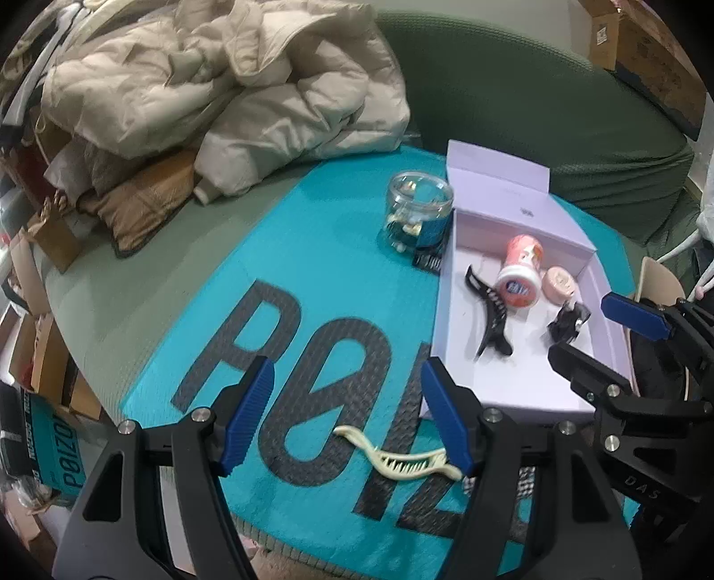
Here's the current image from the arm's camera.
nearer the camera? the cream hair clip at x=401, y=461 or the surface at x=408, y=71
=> The cream hair clip at x=401, y=461
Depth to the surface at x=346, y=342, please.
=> 264 millimetres
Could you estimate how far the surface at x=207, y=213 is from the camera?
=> 413 millimetres
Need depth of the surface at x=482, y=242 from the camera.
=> 318 millimetres
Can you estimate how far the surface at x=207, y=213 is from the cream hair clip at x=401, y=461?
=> 449 millimetres
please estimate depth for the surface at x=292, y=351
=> 259 millimetres
